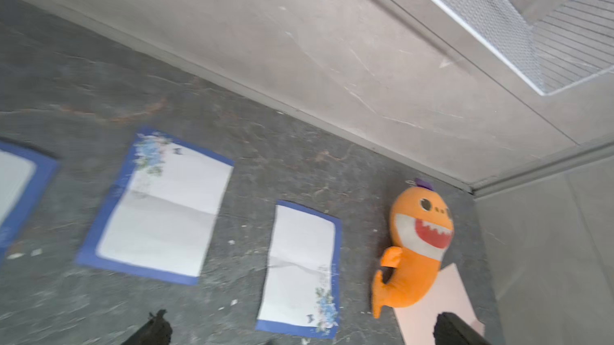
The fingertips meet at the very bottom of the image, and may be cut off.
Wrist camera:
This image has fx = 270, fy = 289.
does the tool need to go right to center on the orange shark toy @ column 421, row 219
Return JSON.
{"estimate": true}
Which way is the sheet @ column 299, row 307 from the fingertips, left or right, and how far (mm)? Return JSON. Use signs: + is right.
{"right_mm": -4}
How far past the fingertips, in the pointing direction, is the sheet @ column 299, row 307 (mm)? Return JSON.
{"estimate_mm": 201}
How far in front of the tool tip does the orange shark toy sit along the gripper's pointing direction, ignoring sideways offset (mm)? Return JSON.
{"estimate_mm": 317}
